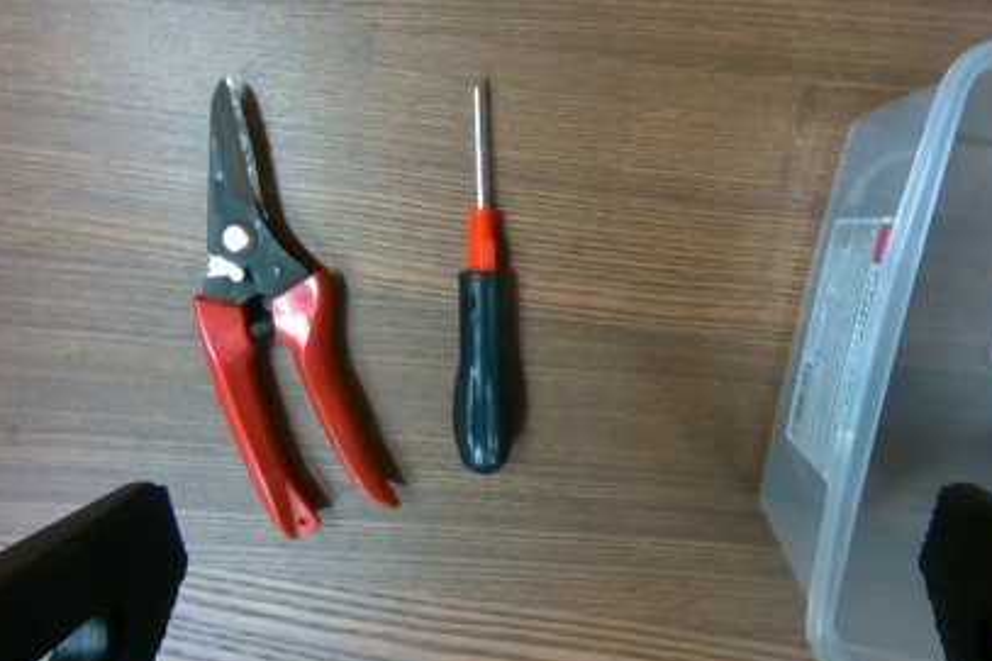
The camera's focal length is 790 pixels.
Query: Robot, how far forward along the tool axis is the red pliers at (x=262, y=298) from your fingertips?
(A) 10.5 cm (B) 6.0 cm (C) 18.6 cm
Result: (C) 18.6 cm
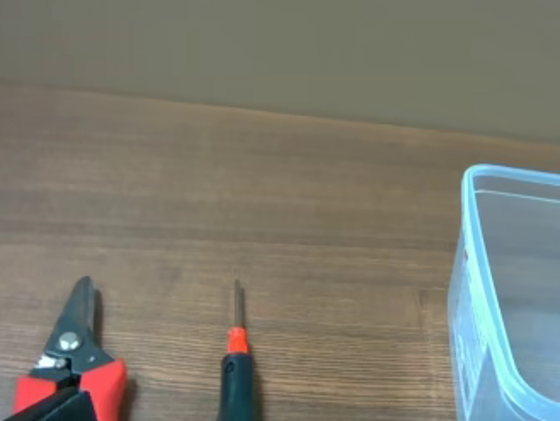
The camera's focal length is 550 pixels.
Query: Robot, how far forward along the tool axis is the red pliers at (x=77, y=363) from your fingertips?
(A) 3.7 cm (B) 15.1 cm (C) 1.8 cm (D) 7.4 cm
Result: (B) 15.1 cm
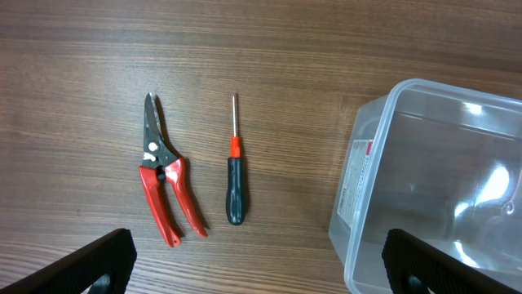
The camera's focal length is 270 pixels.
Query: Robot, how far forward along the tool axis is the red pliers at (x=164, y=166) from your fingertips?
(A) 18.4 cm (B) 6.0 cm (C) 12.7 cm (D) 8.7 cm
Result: (A) 18.4 cm
